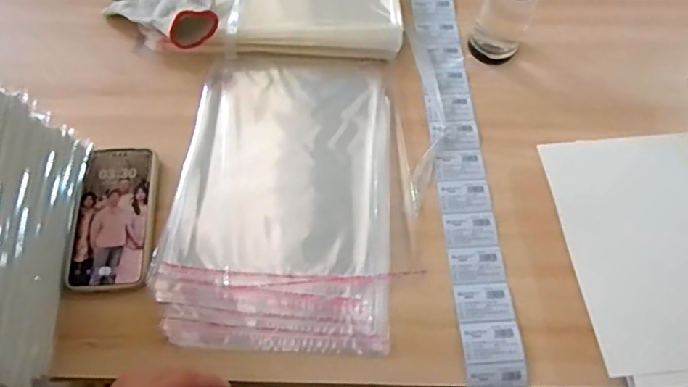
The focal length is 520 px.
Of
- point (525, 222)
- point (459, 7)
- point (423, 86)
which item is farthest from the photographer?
point (459, 7)

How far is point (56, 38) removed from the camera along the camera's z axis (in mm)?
708

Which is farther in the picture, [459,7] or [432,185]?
[459,7]

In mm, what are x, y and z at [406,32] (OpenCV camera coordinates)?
(82, -211, 681)

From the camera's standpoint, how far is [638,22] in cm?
73.9

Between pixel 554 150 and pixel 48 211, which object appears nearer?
pixel 48 211

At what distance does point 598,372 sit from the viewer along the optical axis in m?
0.509

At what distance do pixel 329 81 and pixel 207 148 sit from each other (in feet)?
0.579

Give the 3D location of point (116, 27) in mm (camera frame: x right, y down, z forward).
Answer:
(-310, -227, 706)

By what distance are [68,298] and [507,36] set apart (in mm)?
587

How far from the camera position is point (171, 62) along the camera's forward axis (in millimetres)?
663

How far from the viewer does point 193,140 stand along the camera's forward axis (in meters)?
0.625

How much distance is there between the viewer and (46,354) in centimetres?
50.1

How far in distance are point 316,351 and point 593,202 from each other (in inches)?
13.55

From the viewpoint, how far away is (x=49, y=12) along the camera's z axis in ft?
2.382

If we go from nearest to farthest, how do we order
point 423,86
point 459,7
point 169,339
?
point 169,339 < point 423,86 < point 459,7

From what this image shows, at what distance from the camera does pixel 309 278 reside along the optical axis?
557 mm

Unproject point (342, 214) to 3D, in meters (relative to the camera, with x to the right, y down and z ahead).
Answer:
(-0.001, 0.024, 0.588)

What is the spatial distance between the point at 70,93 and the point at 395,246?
45.5 centimetres

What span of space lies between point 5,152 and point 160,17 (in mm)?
271

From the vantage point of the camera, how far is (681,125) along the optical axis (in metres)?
0.652

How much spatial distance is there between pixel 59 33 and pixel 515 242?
0.657 m

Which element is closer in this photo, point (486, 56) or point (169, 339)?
point (169, 339)
